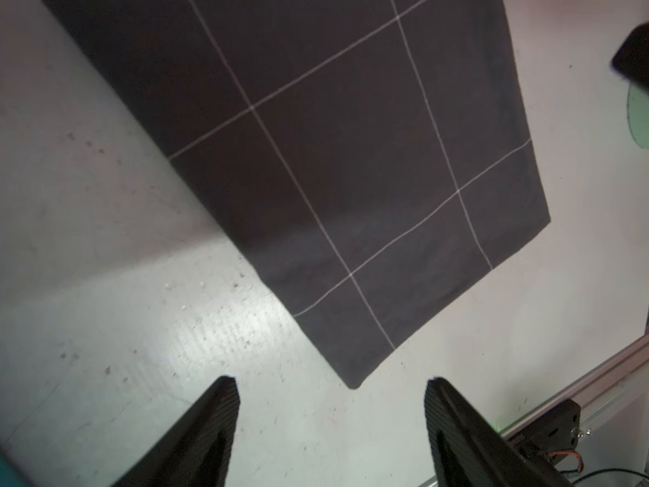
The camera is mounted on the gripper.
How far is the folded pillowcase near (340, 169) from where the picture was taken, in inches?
Around 6.1 inches.
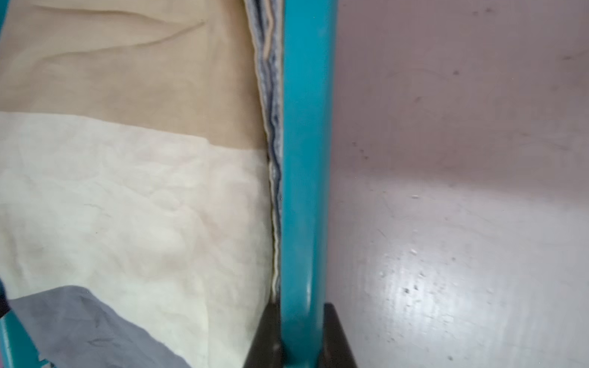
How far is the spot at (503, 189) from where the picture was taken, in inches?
Around 5.2 inches.
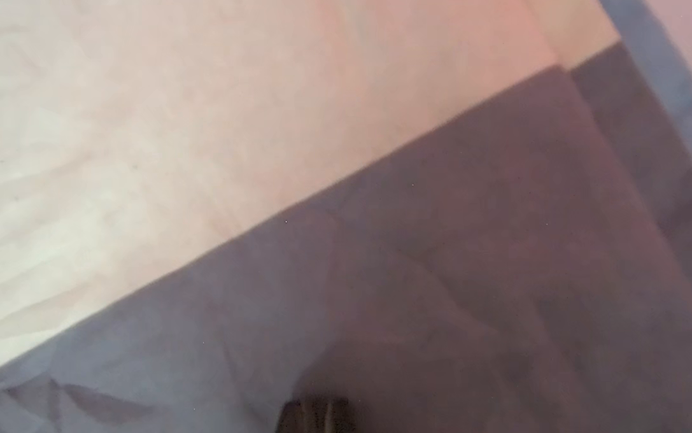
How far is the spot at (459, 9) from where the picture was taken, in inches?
Around 3.4 inches.
